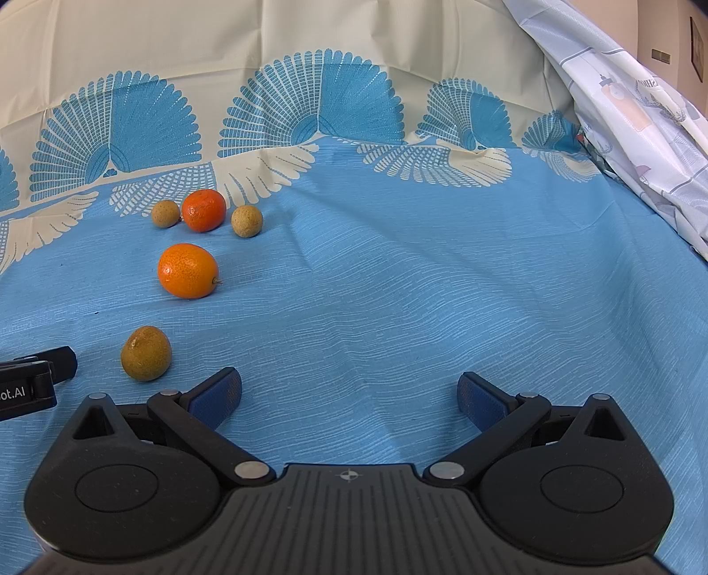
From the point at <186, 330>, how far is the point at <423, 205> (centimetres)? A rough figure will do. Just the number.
23
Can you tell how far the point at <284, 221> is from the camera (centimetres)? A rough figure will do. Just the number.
26
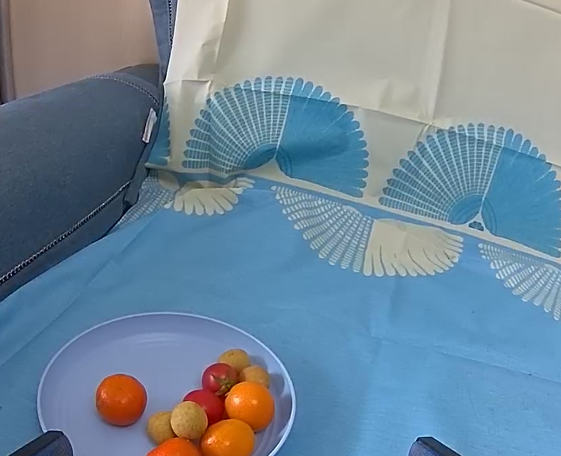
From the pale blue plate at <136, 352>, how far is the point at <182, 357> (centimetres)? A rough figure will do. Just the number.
4
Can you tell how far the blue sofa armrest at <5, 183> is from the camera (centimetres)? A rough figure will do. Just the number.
45
